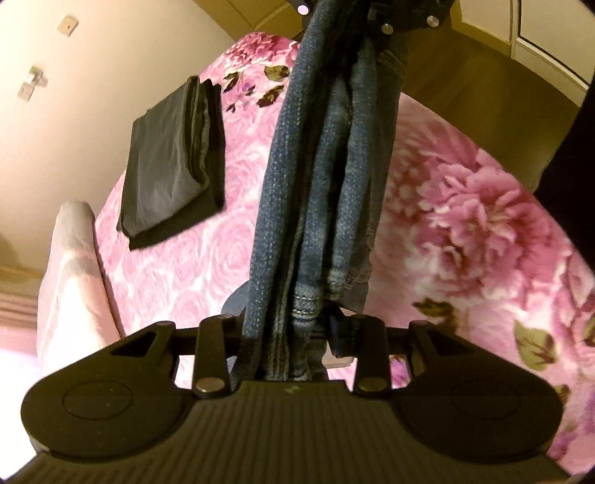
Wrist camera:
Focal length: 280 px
Looking at this photo, would you say the point at (162, 25) is nearer to the camera than the pink bed @ (465, 231)? True or false?

False

For this photo, is the point at (445, 138) or the point at (487, 51) closer to the camera?

point at (445, 138)

Quick one: depth of the point at (296, 350)? (in millimeters) No need to be exact.

101

